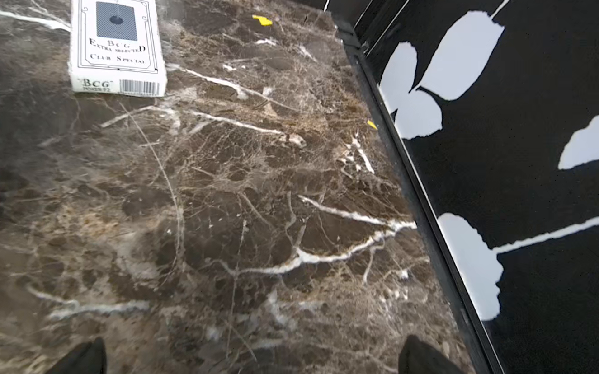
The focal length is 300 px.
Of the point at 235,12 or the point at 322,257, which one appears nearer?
the point at 322,257

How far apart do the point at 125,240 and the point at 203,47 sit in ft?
0.636

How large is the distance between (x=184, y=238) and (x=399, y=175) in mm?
248

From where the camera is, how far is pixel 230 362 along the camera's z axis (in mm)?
172

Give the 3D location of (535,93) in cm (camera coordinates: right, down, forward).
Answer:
(21.0, -8.0, 31.5)

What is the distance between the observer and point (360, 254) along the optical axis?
25.5cm

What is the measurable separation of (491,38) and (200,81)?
301mm

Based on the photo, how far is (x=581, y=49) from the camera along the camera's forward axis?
0.288 m

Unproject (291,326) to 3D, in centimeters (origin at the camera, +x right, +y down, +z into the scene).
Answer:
(-0.6, 8.4, 20.0)

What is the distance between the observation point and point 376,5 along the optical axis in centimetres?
45.9

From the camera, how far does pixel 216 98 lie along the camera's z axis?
0.260 metres

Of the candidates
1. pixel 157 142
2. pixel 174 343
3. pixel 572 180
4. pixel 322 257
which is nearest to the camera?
pixel 174 343

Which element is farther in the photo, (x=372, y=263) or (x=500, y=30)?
(x=500, y=30)

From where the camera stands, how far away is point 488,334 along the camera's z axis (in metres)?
0.343

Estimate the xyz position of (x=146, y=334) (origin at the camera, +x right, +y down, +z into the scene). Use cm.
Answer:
(-8.3, 7.5, 15.6)

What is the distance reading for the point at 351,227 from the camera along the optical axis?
0.866 ft

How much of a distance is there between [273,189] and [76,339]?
0.510 feet

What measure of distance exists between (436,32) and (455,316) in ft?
0.996

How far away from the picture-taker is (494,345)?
13.29 inches

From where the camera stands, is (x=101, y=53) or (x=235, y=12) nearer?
(x=101, y=53)

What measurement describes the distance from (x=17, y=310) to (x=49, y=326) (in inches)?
0.69

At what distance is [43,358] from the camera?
5.09 inches

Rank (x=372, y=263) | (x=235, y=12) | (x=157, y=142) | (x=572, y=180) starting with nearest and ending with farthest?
1. (x=157, y=142)
2. (x=372, y=263)
3. (x=572, y=180)
4. (x=235, y=12)
